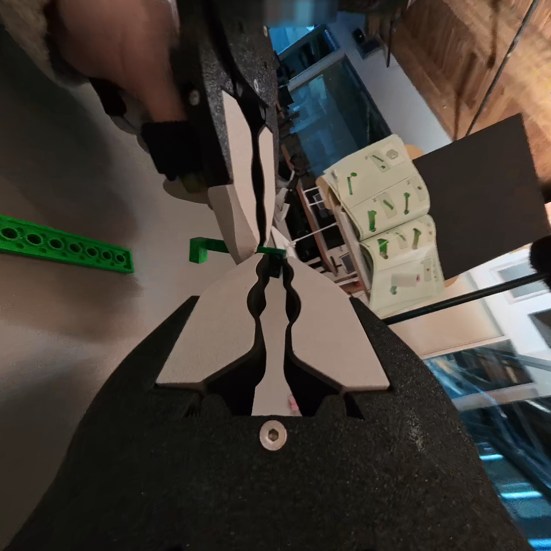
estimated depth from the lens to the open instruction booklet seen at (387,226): 50.1 centimetres
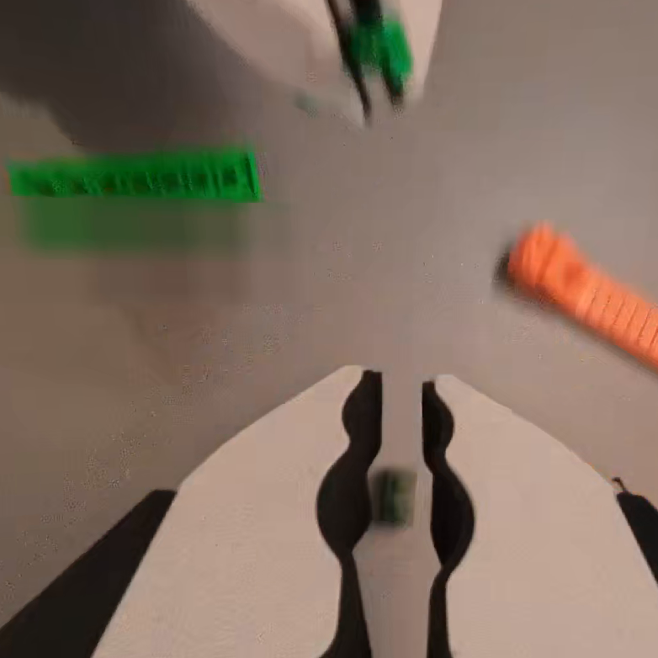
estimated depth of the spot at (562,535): 8.1 centimetres
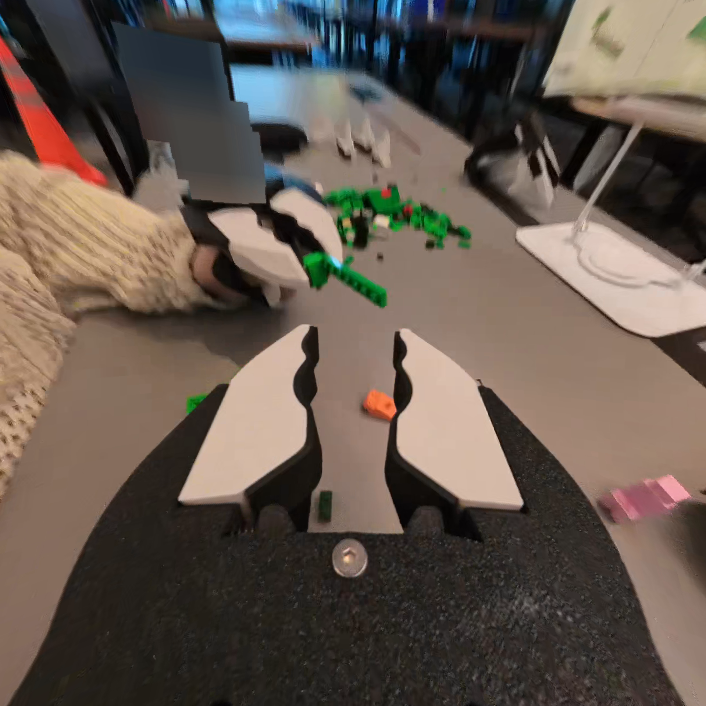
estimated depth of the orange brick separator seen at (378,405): 23.4 centimetres
